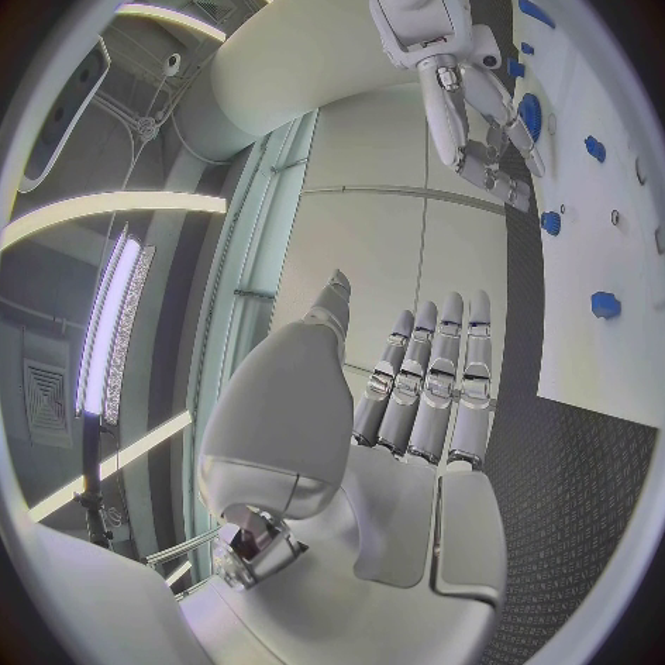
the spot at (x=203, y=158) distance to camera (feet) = 5.2
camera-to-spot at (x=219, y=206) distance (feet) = 4.0
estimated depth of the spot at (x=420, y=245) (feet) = 3.0
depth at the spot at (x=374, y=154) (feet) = 3.4
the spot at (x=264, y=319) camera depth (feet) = 6.2
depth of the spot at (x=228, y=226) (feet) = 5.8
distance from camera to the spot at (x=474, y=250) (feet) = 2.6
